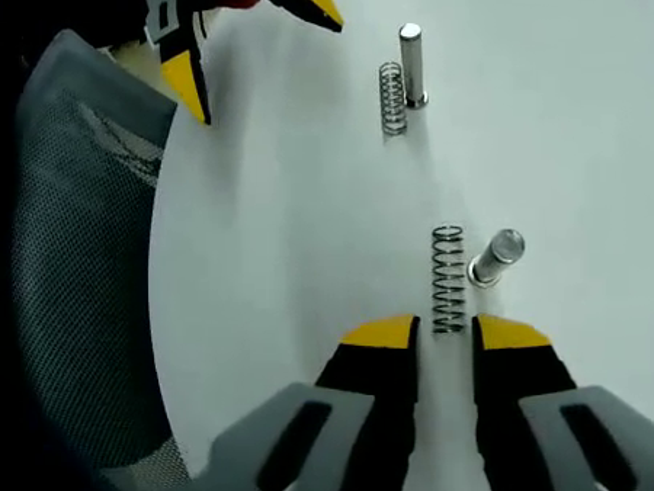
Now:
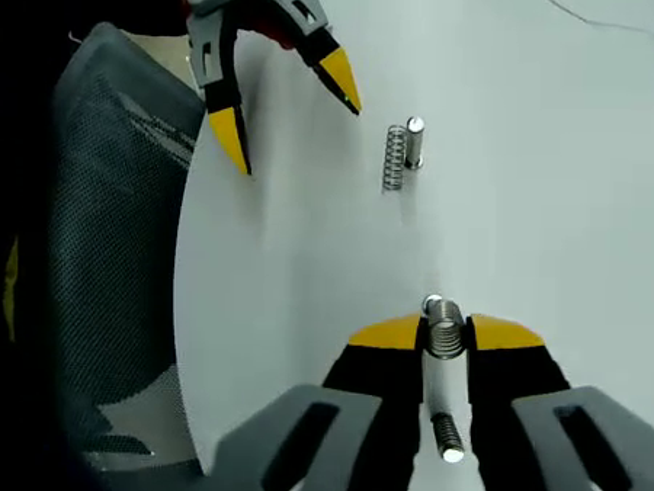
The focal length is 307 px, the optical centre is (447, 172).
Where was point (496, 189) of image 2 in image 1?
[523, 112]
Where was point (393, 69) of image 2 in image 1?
[374, 22]
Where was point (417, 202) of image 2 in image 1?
[431, 141]
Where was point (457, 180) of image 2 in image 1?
[473, 110]
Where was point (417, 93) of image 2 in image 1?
hidden
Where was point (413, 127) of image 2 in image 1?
[407, 33]
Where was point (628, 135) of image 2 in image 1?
[643, 48]
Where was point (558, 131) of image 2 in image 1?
[572, 49]
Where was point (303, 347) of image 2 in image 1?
[309, 365]
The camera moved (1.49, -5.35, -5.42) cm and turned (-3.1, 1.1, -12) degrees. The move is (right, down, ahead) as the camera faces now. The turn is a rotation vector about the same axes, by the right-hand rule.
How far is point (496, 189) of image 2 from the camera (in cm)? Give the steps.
Same point in image 1: (523, 112)
Lens distortion: small
Corrected for the turn = (523, 112) rotated by (3.1, -1.1, 12) degrees = (530, 112)
Disparity in y = 112 − 189 = -77 px
Pixels from centre = 112 − 172 = -60 px
Depth = (focal length × move down − pixels from centre × move ahead) / disparity = (307 × (-5.35) − (-60) × (-5.42)) / (-77) = (-1642.45 − 325.2) / (-77) = -1967.65 / (-77) = 25.6 cm
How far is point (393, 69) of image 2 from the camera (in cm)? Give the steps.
Same point in image 1: (374, 22)
Lens distortion: too large to triangulate
Depth by eye ≈ 28.5 cm
